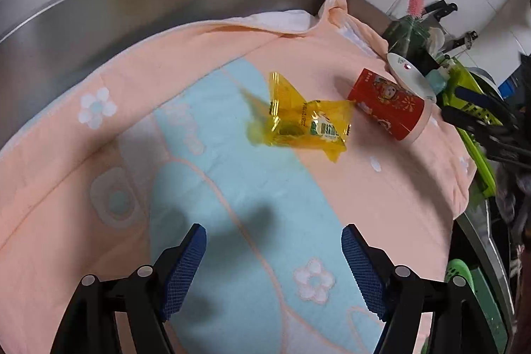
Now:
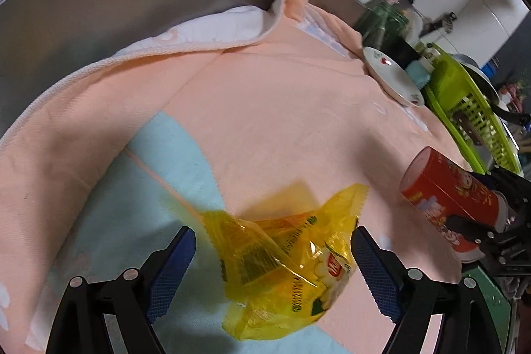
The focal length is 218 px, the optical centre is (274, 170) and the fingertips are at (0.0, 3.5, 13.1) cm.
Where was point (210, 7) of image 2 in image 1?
[274, 7]
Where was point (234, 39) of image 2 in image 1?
[289, 28]
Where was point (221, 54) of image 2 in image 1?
[280, 37]
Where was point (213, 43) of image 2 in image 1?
[277, 28]
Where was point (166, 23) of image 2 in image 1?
[248, 11]
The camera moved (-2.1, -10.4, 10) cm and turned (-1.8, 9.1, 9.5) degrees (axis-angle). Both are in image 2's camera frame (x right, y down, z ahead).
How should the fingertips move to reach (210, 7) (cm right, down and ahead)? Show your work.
Same point in image 1: (274, 7)
Lens distortion: too large to triangulate
Depth ≈ 20.1 cm
Right of the camera ≈ -7.7 cm
Down from the camera ≈ -19.7 cm
From the fingertips = (right, down, depth) - fingertips = (-7.7, -19.7, 20.1) - (0.0, 3.5, 13.1) = (-7.7, -23.2, 7.0) cm
Would the fingertips close on that exact spot? no
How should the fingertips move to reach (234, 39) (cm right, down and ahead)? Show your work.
Same point in image 1: (289, 28)
Lens distortion: too large to triangulate
Depth ≈ 19.6 cm
Right of the camera ≈ -4.2 cm
Down from the camera ≈ -13.8 cm
From the fingertips = (right, down, depth) - fingertips = (-4.2, -13.8, 19.6) - (0.0, 3.5, 13.1) = (-4.2, -17.3, 6.5) cm
Would the fingertips close on that exact spot? no
